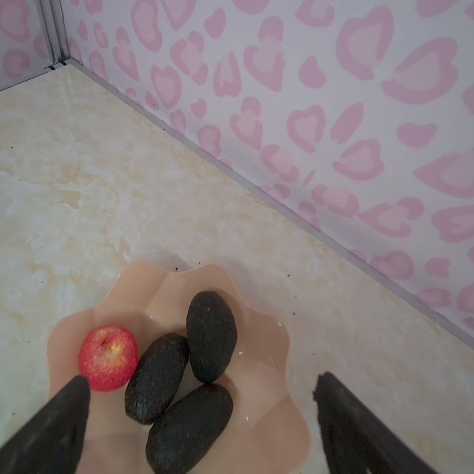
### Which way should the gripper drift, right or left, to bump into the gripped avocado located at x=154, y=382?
Left

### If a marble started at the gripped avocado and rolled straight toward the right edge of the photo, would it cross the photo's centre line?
Yes

